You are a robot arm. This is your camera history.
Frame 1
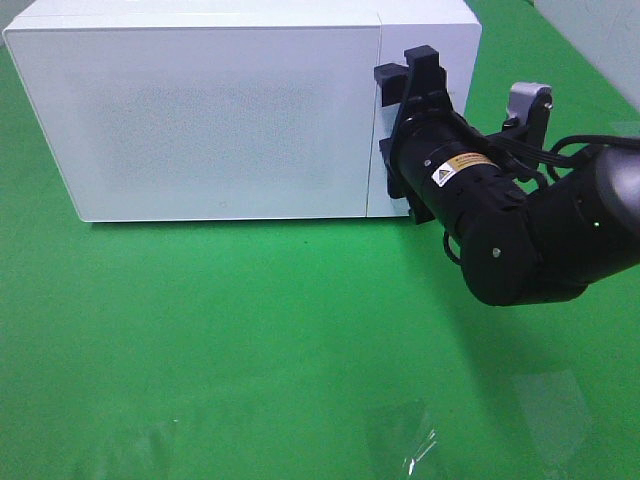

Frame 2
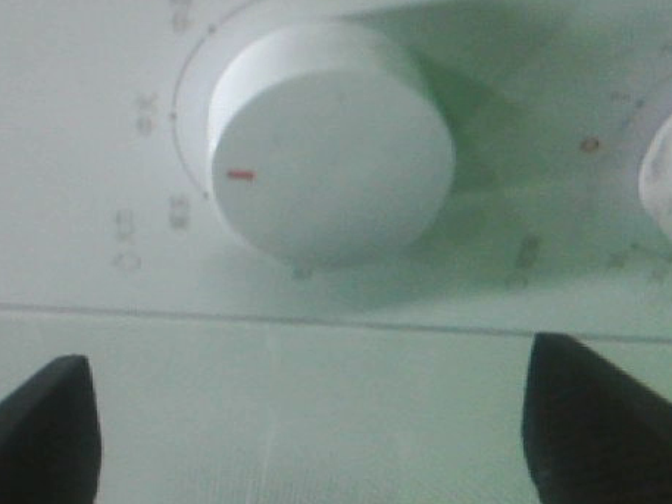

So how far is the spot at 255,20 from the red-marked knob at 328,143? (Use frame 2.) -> 0.9 inches
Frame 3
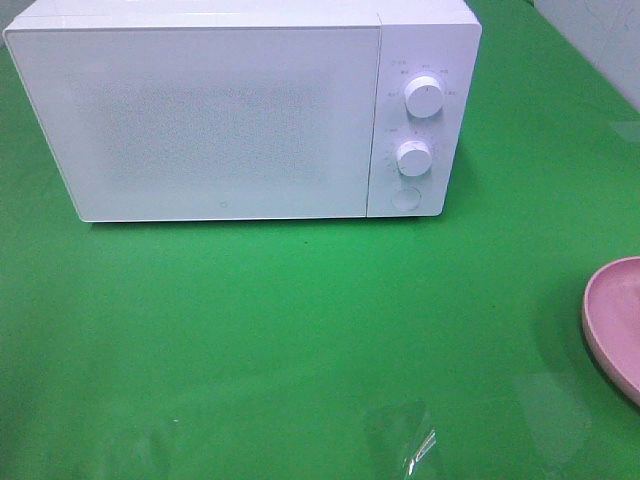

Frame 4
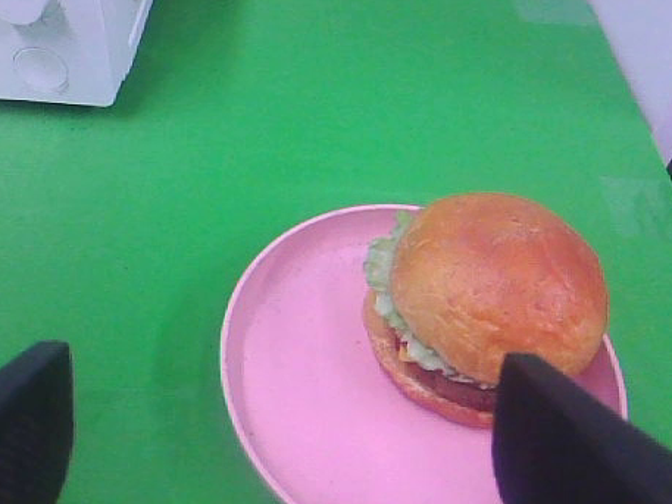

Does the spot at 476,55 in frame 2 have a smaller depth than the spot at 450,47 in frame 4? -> yes
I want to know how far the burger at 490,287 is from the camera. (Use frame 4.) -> 13.1 inches
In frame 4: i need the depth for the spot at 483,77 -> 22.7 inches
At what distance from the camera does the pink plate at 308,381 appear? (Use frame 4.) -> 15.4 inches
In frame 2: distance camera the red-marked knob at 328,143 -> 4.1 inches
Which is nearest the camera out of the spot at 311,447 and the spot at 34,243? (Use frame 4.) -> the spot at 311,447
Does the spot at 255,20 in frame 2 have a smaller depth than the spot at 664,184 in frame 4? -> yes
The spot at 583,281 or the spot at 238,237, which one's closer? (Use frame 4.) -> the spot at 583,281
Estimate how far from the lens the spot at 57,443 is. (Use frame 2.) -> 4.3 inches
